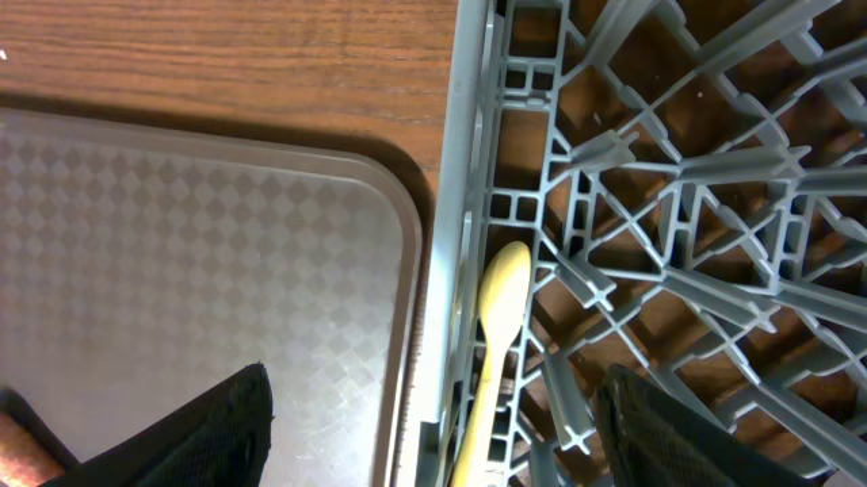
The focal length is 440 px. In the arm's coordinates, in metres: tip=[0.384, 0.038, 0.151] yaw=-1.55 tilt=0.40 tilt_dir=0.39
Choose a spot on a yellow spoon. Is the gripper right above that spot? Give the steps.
Yellow spoon: pixel (504, 290)
Going straight down, the gripper lands at: (456, 328)
Gap right in the picture ≈ 0.017 m
Gap up in the picture ≈ 0.005 m
Picture right, in the arm's axes = (cos(yaw), sin(yaw)) = (cos(-1.55), sin(-1.55)) = (0.021, -1.000)
Picture up, in the arm's axes = (-sin(yaw), cos(yaw)) = (1.000, 0.021)
Move = gap right * picture right + gap up * picture up = 0.017 * (0.021, -1.000) + 0.005 * (1.000, 0.021) = (0.005, -0.017) m
Goal = tip + move = (0.384, 0.038) + (0.005, -0.017) = (0.389, 0.021) m
Length of the move = sqrt(0.005^2 + (-0.017)^2) = 0.018 m
Lined up (within 0.02 m)? 0.018 < 0.02, so yes
